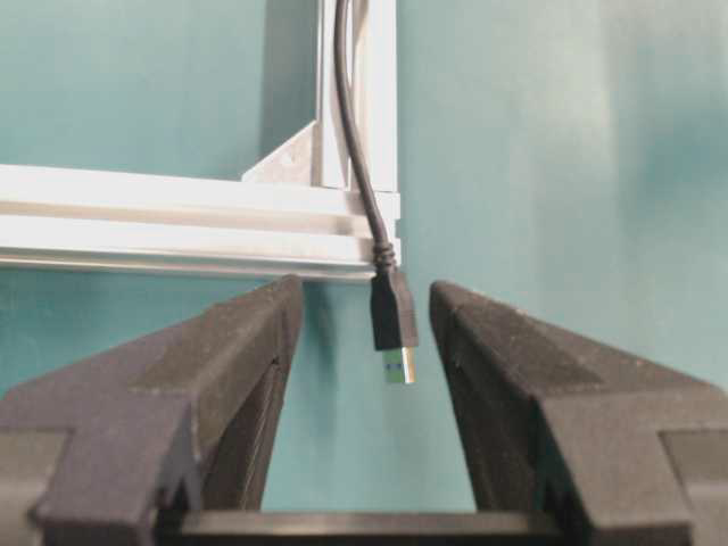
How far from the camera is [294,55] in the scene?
1.046 ft

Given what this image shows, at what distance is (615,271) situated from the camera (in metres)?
0.322

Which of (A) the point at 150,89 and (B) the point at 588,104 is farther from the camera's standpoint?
(B) the point at 588,104

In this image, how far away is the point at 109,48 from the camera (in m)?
0.303

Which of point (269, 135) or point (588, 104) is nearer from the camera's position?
point (269, 135)

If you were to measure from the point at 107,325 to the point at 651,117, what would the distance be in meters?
0.265

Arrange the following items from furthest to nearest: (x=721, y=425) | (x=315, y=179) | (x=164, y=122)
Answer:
1. (x=164, y=122)
2. (x=315, y=179)
3. (x=721, y=425)

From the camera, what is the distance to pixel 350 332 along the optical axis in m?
0.291

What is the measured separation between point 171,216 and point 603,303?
18.7cm

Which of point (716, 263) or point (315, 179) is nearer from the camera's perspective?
point (315, 179)

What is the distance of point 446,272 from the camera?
30.6 cm

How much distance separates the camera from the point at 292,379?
282 mm

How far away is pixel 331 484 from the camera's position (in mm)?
275

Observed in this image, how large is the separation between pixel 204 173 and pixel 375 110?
0.245ft

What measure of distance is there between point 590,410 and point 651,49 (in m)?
0.331

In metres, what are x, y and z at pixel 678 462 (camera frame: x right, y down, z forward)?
(0.031, 0.018, 0.069)

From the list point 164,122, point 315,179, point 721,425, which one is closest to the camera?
point 721,425

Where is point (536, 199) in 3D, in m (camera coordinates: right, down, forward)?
(0.083, -0.031, 0.324)

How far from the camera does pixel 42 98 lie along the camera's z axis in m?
0.292

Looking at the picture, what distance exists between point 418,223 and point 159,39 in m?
0.136

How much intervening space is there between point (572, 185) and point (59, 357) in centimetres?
22.9

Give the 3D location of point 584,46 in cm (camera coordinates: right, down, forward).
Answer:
(11.3, -10.8, 35.0)

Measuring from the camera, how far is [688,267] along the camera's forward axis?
32.9cm
